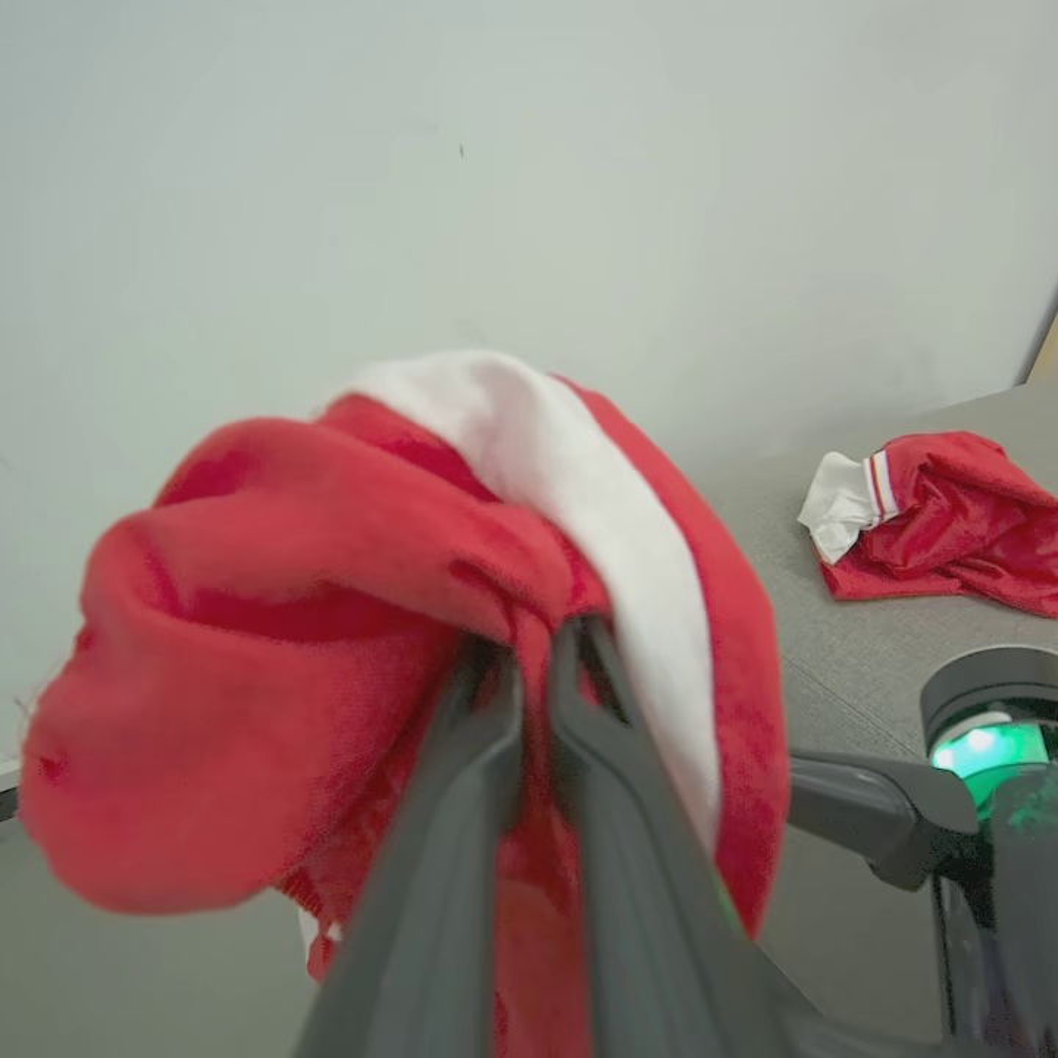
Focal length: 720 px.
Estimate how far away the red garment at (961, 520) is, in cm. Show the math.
Physical size ≈ 11.7 cm
Opposite edges: (955, 592), (969, 433)
Size in pixels = sqrt((969 - 955)^2 + (592 - 433)^2) = 160 px
Distance from the camera = focal length * physical size / size in pixels = 720 * 11.7 / 160 = 52.6 cm
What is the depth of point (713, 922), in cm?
6.2
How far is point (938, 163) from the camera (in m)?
1.030
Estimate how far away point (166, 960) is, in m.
0.608
